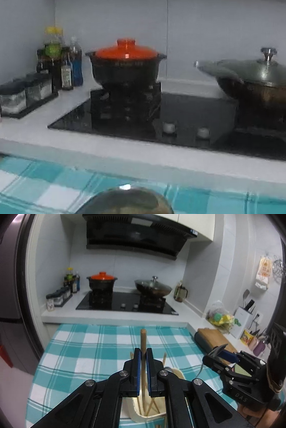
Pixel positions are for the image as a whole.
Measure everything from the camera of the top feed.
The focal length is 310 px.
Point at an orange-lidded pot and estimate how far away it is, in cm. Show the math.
Location: (126, 64)
Opposite edges: (90, 60), (159, 65)
Apparent size = sqrt((159 - 90)**2 + (65 - 60)**2) = 69 px
Real size ~ 20.3 cm
Depth = focal length * real size / apparent size = 310 * 20.3 / 69 = 91.2 cm
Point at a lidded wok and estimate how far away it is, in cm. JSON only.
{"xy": [266, 79], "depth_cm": 69.2}
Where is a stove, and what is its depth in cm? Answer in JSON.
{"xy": [188, 120], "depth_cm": 87.3}
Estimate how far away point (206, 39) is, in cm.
106.4
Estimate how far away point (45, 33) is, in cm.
117.1
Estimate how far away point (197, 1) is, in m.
1.019
